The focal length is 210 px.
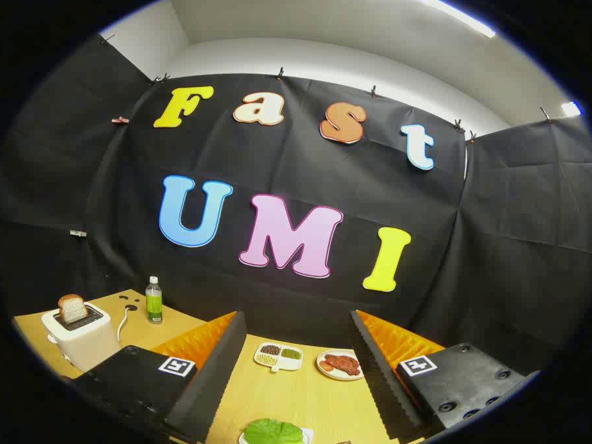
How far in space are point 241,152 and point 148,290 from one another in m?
0.699

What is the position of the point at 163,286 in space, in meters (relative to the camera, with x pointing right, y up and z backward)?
(-0.582, -0.317, -0.769)

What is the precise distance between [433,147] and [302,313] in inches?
40.75

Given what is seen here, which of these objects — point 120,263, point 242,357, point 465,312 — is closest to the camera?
point 242,357

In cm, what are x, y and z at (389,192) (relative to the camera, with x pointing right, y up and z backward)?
(37.6, 13.9, -79.8)

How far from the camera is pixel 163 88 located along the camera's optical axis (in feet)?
2.797

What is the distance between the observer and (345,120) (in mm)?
818

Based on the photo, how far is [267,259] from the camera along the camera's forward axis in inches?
30.62

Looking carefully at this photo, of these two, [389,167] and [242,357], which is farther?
[389,167]

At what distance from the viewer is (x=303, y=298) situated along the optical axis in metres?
0.767

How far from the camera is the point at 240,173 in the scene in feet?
2.643

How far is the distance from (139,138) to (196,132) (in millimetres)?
369

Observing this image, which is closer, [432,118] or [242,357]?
[242,357]

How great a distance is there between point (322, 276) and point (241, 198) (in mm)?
456

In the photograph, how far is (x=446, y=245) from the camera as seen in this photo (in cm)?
78.6

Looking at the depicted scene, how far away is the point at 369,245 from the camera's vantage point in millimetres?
784

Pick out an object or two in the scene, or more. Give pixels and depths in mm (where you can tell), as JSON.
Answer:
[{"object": "white plate", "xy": [339, 365], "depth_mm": 530}, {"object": "white tray", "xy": [306, 438]}]

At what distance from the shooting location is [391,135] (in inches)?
32.06
